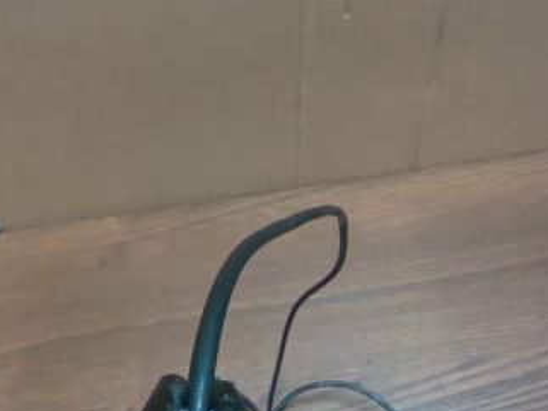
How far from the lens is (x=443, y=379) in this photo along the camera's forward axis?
1.735ft

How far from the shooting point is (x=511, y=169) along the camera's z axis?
2.334 ft

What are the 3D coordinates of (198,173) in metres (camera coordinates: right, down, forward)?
(-0.092, -0.039, 0.663)

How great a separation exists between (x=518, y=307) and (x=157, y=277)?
0.37 meters

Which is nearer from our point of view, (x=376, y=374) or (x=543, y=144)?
(x=376, y=374)

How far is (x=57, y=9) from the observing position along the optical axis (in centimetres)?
49.1

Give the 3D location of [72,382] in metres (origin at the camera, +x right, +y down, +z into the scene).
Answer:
(-0.200, 0.176, 0.527)

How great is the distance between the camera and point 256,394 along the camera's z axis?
0.52 metres

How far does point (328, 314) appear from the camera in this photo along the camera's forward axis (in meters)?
0.58

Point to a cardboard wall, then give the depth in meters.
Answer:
(168, 57), 0.548 meters

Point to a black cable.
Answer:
(229, 287)

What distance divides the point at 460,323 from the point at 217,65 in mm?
352

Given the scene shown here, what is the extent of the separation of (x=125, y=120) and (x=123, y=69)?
0.06 metres

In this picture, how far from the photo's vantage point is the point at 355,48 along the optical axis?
58.2cm

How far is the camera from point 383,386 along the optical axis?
1.718ft

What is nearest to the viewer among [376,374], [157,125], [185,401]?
[185,401]

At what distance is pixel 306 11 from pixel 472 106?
242 mm

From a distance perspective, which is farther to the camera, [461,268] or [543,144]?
[543,144]

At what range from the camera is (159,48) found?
1.768 feet
